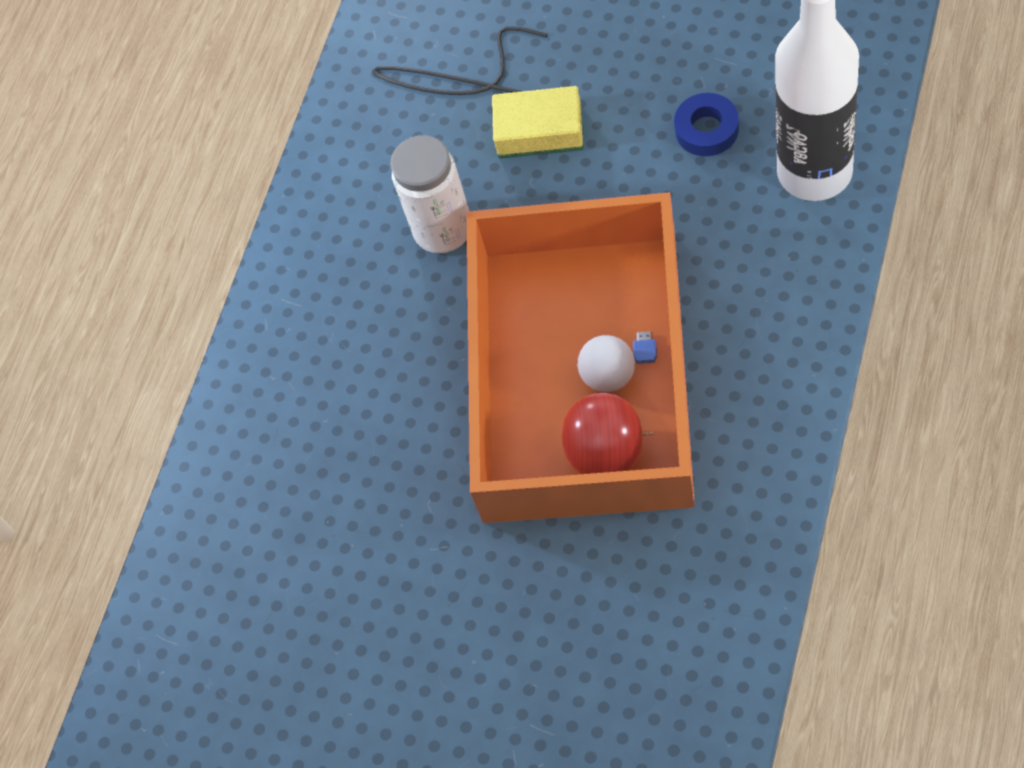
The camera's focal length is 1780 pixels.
The distance between the lens and the plug @ 645,348 is 1.73 meters.
The distance between the lens and the spot at 49,34 is 3.27 meters.
The distance between the lens and the ball @ 606,363 is 1.68 meters.
The distance between the lens and the sponge @ 537,122 is 1.84 meters.
The distance between the lens and the spot at 408,125 is 1.90 meters.
